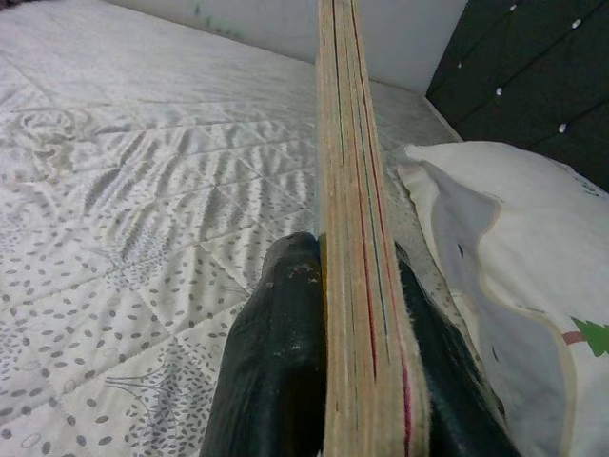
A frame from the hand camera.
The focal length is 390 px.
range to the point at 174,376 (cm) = 33.2
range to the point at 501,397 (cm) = 38.9
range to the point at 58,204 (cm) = 45.2
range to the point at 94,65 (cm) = 78.5
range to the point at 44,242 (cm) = 40.3
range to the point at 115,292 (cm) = 37.9
